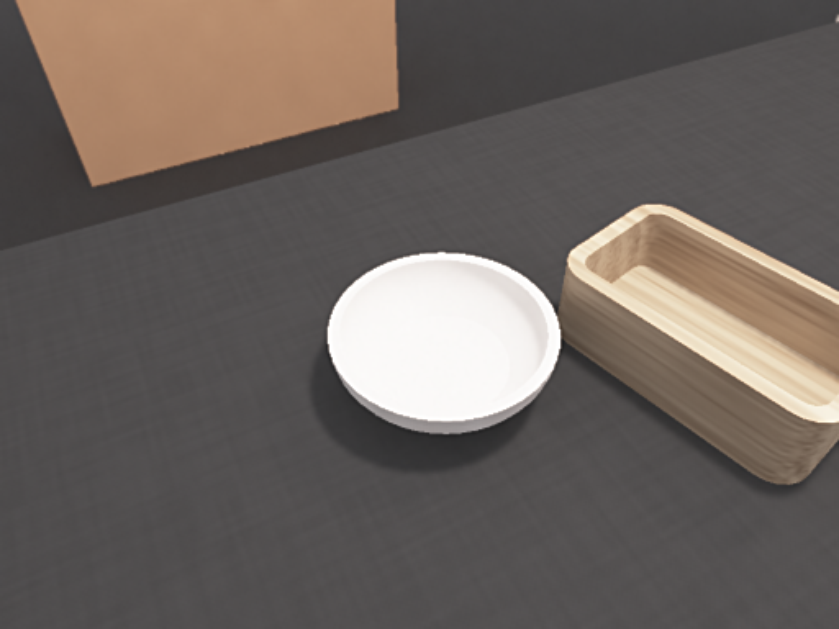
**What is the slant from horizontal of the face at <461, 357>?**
0°

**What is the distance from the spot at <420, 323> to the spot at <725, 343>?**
5.7 inches

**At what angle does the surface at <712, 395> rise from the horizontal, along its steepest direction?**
90°

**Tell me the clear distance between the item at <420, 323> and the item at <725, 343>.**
0.5 inches

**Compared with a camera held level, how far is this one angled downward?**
45°

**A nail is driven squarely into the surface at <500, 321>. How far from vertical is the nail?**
39°

